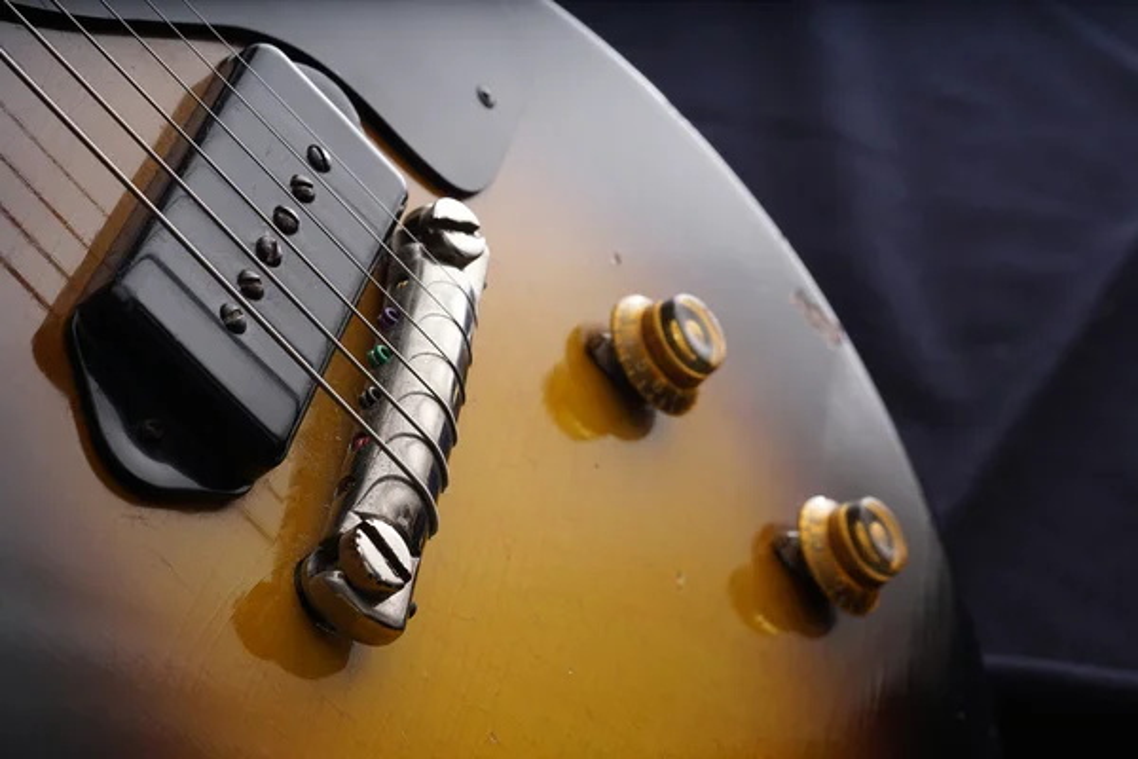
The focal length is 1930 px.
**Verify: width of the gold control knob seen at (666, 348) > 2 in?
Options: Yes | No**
No

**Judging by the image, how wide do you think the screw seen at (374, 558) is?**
0.5 in

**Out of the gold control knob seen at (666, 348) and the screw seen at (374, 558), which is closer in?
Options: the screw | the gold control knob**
the screw

